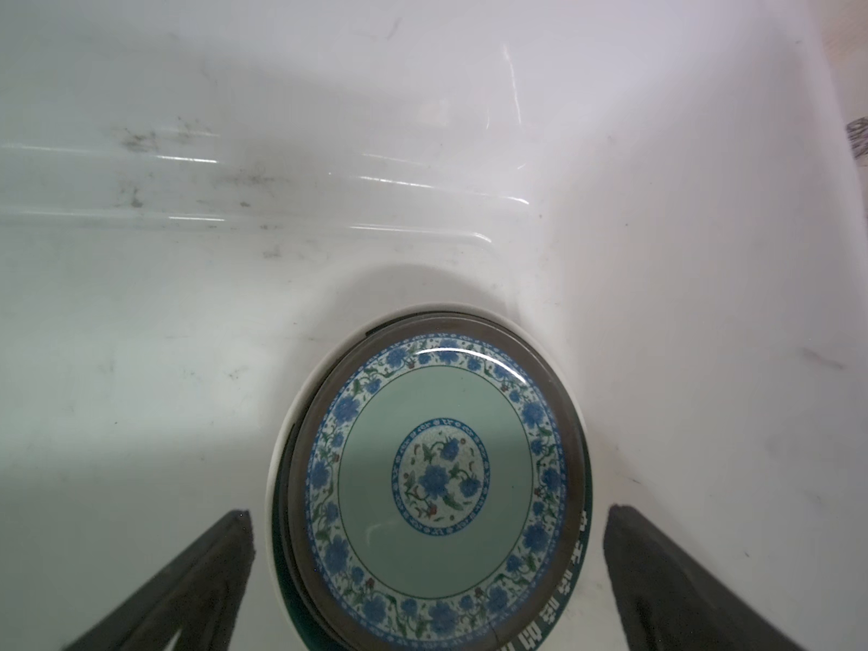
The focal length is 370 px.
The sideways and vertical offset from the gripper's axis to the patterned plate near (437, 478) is 0.002 meters right and 0.065 meters down.
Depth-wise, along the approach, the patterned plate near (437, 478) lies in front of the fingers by 0.071 meters.
